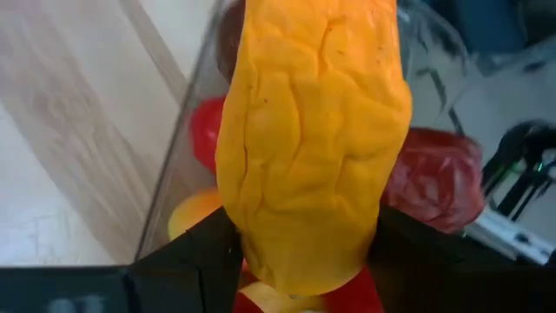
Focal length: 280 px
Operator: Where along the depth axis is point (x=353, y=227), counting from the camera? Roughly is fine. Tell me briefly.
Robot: In camera coordinates, point (x=353, y=227) has a depth of 81 mm.
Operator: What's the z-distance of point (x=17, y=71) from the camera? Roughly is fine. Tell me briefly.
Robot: From the viewpoint of this photo, point (x=17, y=71) is 172 mm away.
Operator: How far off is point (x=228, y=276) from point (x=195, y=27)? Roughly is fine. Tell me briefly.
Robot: The straight-line distance between point (x=195, y=27) and point (x=228, y=276) is 209 mm.
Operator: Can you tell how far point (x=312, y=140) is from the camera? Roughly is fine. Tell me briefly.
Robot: Seen from the camera, point (x=312, y=140) lies at a depth of 72 mm.
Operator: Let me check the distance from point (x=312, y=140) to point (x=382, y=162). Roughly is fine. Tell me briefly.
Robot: Between point (x=312, y=140) and point (x=382, y=162), the distance is 21 mm.
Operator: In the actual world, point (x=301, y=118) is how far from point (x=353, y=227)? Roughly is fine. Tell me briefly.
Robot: The 3D distance between point (x=301, y=118) and point (x=353, y=227) comes to 35 mm.
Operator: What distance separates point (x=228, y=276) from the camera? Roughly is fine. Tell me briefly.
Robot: Point (x=228, y=276) lies at roughly 78 mm from the camera.
